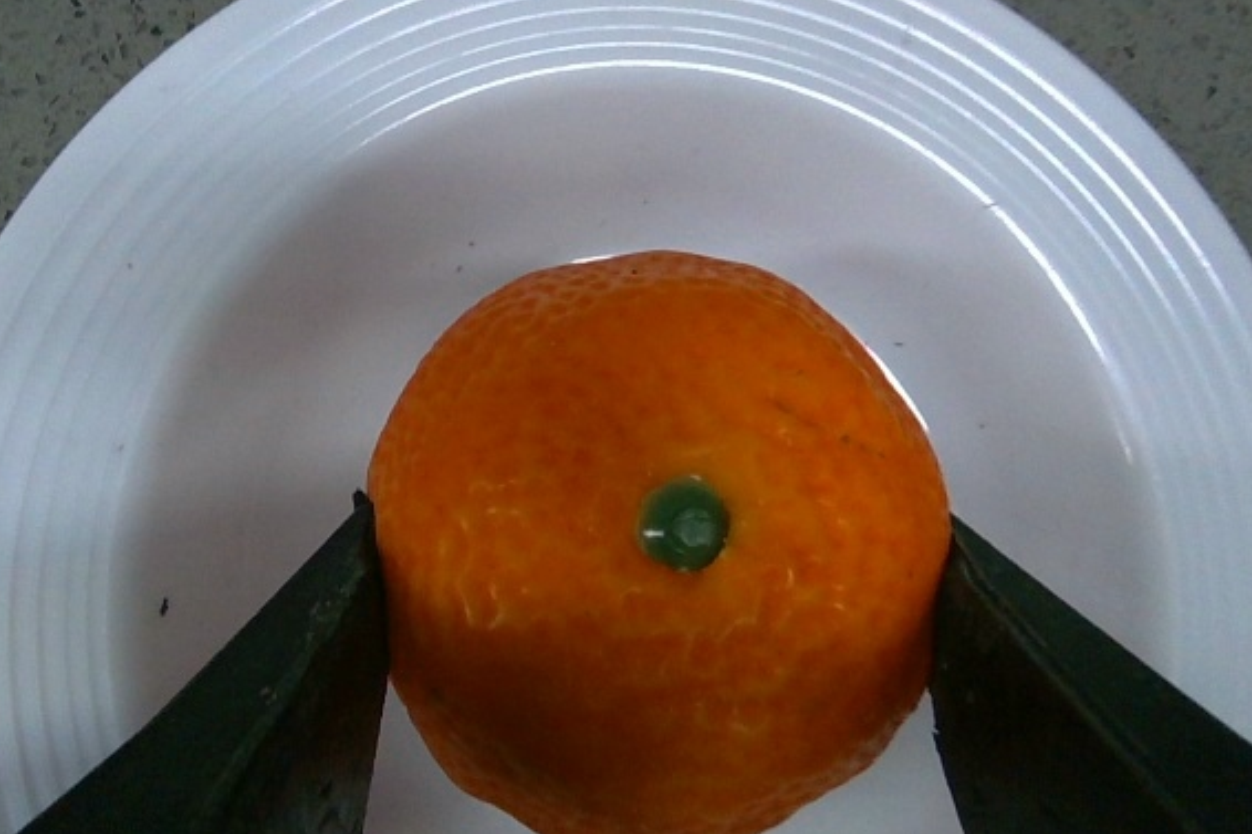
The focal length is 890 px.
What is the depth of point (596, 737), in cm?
8.0
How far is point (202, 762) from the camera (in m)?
0.063
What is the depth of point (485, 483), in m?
0.083
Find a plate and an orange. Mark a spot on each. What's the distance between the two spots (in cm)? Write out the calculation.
Plate: at (485, 94), depth ≈ 14.5 cm
Orange: at (647, 706), depth ≈ 7.8 cm
Difference in the image plane ≈ 7.9 cm
Depth difference = 14.5 − 7.8 = 6.7 cm
Distance = √(difference in the image plane² + depth difference²) = √(7.9² + 6.7²) = 10.4 cm
